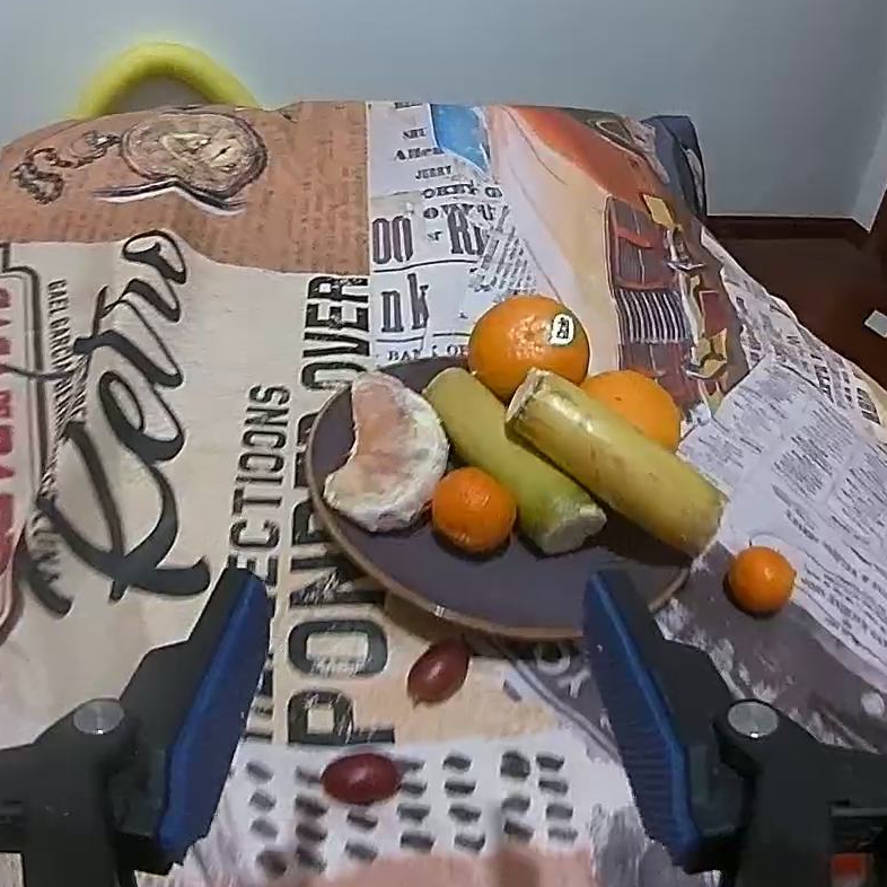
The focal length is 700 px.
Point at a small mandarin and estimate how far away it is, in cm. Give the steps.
Position in the image: (476, 509)
Edge pixels: (440, 481), (505, 545)
Span in the image = √((505 - 440)² + (545 - 481)²) = 91 px
Actual span ≈ 4.0 cm
Distance = focal length × actual span / span in the image = 700 × 4.0 / 91 = 30.8 cm
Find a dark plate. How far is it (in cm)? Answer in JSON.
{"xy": [497, 594], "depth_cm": 28.6}
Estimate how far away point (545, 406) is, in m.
0.306
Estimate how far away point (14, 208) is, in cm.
45.0
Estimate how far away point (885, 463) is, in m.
0.391
